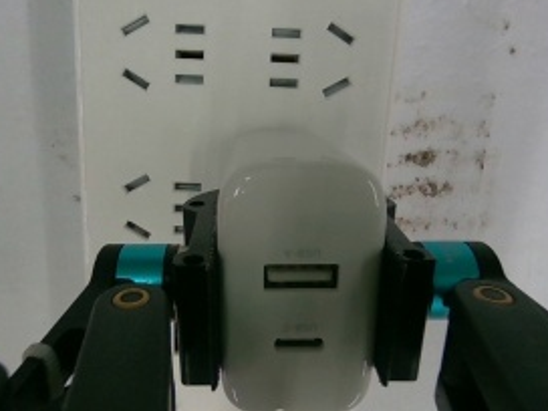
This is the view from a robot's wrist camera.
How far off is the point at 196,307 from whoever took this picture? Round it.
8cm.
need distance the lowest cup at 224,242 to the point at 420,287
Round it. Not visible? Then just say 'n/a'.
n/a
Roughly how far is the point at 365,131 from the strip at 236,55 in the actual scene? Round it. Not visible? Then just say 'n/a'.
4cm.
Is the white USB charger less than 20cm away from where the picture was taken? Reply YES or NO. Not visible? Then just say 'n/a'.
YES.
